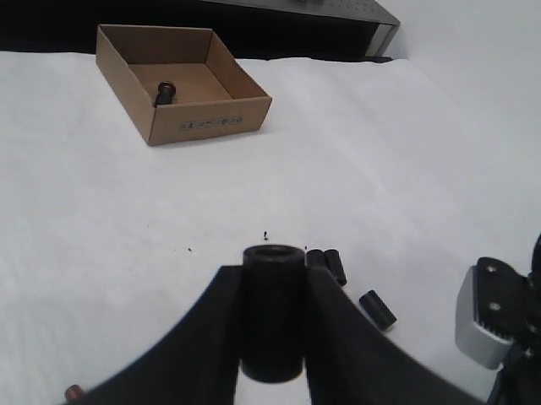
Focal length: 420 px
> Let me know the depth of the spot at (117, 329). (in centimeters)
29.2 cm.
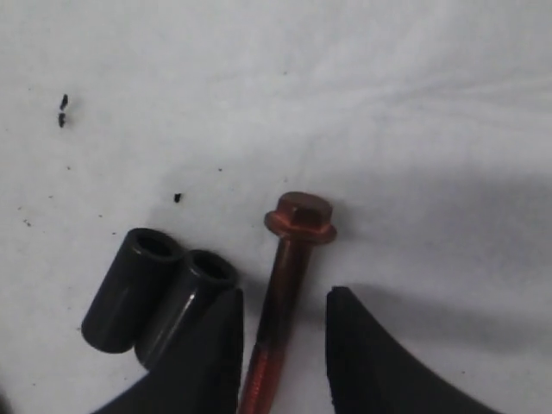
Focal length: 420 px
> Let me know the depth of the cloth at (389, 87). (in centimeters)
12.1 cm.
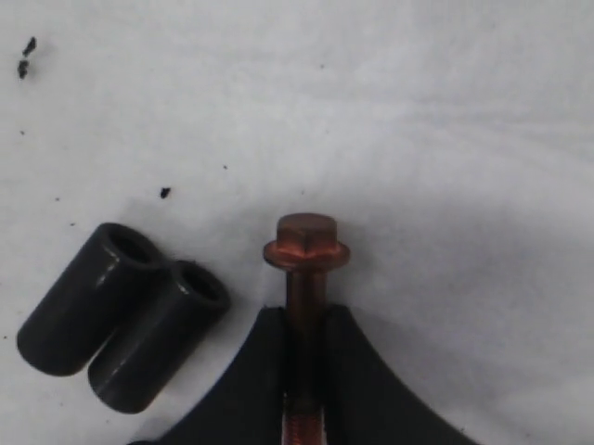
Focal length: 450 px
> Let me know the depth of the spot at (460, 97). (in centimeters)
11.5 cm.
